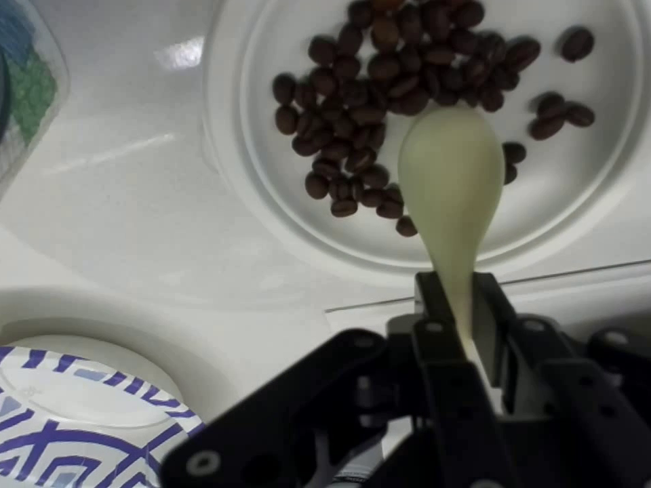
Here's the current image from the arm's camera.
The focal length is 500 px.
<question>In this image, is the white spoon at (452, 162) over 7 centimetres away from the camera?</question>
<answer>yes</answer>
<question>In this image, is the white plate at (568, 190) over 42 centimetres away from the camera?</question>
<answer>no</answer>
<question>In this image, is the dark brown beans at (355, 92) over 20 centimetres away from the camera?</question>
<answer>no</answer>
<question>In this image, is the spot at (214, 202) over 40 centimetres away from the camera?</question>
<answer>no</answer>
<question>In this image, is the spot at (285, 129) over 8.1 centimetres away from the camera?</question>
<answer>yes</answer>
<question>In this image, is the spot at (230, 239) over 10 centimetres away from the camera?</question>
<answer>yes</answer>
